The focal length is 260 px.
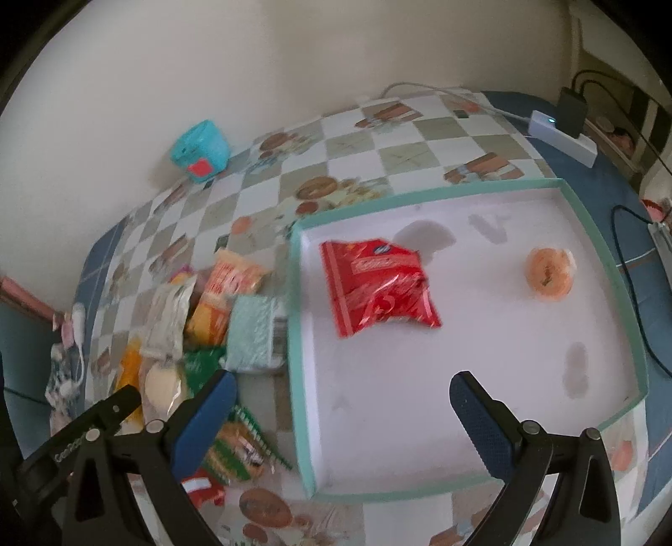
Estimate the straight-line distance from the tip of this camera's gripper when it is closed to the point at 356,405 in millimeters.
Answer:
69

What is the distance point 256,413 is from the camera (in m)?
0.199

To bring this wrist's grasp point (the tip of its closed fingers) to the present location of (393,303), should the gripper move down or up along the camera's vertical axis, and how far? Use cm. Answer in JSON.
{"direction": "up", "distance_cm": 3.1}

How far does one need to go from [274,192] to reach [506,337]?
30.5 cm

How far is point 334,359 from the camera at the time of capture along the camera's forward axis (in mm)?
200

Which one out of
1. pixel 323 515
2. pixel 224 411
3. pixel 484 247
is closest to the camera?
pixel 224 411

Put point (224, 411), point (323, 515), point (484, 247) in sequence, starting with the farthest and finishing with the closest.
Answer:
point (484, 247)
point (323, 515)
point (224, 411)

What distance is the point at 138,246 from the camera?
1.244 feet

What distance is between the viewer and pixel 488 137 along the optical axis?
0.259 metres

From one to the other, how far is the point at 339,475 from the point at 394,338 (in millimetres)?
116

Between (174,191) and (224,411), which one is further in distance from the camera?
(174,191)

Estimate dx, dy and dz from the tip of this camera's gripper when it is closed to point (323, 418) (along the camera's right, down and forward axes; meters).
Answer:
(-0.014, 0.058, 0.053)

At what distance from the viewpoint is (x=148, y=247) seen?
0.363 metres

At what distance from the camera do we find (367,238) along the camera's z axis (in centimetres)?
23.6

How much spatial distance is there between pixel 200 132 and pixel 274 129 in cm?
13.6

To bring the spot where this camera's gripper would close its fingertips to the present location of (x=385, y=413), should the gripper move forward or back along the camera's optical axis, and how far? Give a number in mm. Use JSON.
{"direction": "forward", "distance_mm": 44}

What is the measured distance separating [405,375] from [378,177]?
0.212 meters

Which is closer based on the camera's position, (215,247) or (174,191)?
(215,247)

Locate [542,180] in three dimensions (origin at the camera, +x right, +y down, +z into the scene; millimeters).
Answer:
(206, -117, 183)

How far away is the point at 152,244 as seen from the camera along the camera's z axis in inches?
14.18

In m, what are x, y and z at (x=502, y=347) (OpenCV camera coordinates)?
(0.123, 0.040, 0.167)

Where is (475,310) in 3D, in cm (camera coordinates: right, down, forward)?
(10.6, 1.2, 18.4)

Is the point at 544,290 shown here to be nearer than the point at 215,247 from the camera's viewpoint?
Yes

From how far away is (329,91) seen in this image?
0.337 meters

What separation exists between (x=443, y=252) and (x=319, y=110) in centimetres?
35.2

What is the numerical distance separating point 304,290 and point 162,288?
0.532 feet

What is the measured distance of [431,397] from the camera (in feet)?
0.553
